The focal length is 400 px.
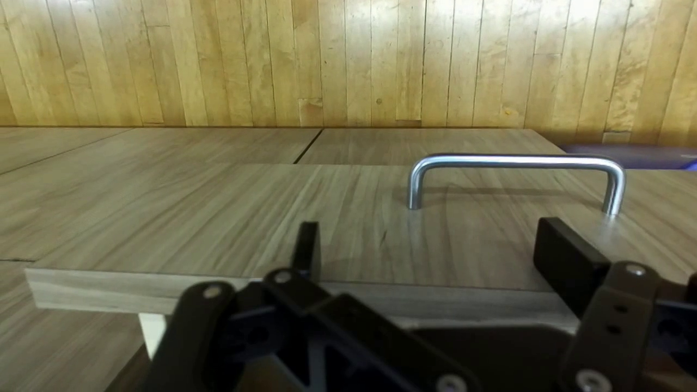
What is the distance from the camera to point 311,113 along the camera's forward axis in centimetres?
94.0

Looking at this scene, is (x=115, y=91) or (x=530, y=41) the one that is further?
(x=115, y=91)

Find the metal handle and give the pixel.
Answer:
[518, 160]

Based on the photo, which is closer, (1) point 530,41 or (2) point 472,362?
(2) point 472,362

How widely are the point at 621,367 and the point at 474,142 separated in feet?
2.296

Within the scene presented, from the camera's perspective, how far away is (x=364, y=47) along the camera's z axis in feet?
2.907

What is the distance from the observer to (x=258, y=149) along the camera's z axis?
2.278 ft

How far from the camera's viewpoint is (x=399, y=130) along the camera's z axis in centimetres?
84.3

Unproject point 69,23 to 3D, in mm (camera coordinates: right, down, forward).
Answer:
(-652, -401, 925)

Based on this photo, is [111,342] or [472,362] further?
[111,342]

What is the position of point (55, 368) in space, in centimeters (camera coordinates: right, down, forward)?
(-17.2, 10.1, 23.3)

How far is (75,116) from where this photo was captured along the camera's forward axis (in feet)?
3.261

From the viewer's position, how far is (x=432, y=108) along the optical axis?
3.011ft

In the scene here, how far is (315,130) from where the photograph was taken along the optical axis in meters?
0.837

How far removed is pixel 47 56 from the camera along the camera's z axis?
0.955 meters

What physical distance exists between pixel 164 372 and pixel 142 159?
0.643m

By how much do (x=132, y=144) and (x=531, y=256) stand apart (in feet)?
2.466

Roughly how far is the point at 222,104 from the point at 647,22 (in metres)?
0.930
